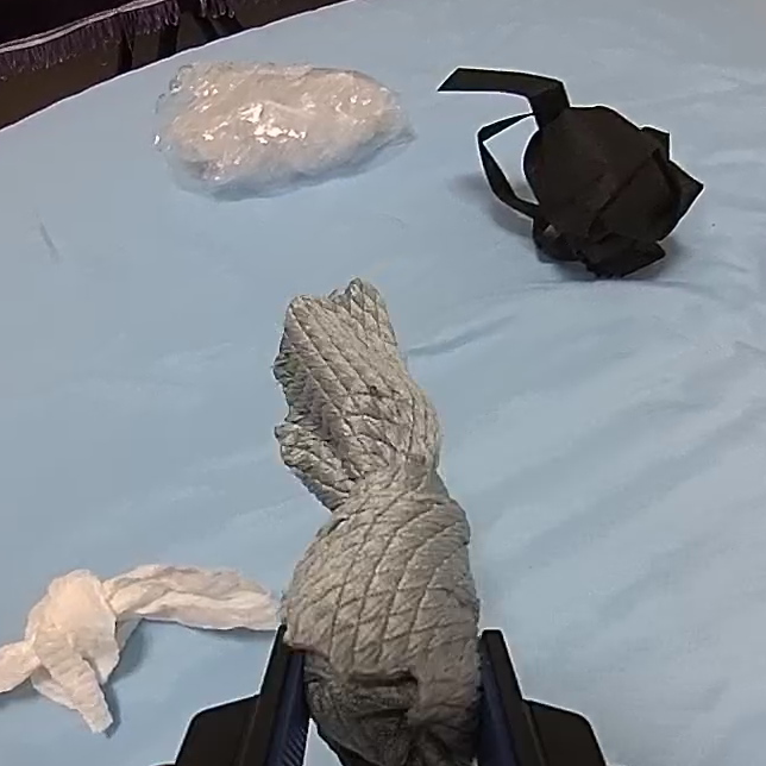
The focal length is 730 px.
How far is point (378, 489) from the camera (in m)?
0.126
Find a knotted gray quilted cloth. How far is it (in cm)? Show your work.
Location: (376, 537)
Endpoints: (291, 647), (480, 622)
Size in pixels = √((480 − 291)² + (647 − 622)²) = 191 px
Actual size ≈ 3.0 cm
Depth = focal length × actual size / size in pixels = 730 × 3.0 / 191 = 11.5 cm
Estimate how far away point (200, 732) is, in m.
0.092
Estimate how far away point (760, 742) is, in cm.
21.9
